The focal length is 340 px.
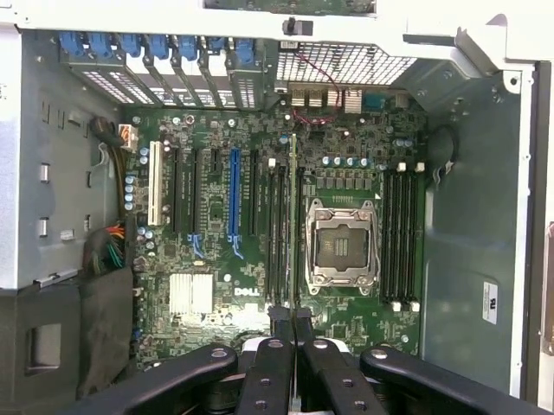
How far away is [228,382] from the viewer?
0.094 metres

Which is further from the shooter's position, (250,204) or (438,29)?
(250,204)

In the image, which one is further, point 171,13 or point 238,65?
point 238,65

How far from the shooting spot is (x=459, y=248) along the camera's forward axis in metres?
0.309

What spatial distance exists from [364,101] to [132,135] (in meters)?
0.242

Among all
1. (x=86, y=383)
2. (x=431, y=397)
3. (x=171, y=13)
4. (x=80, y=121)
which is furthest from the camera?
(x=80, y=121)

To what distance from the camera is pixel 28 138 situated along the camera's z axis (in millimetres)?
223

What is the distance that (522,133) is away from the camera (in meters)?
0.225

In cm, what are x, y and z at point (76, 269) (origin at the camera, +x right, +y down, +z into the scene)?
(-16.6, 4.8, 28.1)

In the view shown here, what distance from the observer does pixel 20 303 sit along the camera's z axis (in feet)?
0.703

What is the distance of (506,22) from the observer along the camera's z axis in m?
0.224

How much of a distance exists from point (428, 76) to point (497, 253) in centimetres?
15.1

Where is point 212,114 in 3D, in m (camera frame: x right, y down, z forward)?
(-0.068, -0.104, 0.364)

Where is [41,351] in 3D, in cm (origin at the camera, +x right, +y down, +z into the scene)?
(-16.0, 9.6, 23.0)

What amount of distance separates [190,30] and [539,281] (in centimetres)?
28.0

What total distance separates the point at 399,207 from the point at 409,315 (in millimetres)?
120

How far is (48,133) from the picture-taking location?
0.242 meters

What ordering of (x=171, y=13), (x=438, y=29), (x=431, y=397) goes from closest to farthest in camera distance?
(x=431, y=397) → (x=171, y=13) → (x=438, y=29)

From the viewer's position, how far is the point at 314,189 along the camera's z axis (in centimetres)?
36.9

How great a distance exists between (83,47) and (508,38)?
0.968 feet

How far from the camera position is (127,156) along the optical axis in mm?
360

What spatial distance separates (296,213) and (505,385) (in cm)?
22.5

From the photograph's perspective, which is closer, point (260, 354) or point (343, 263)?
point (260, 354)
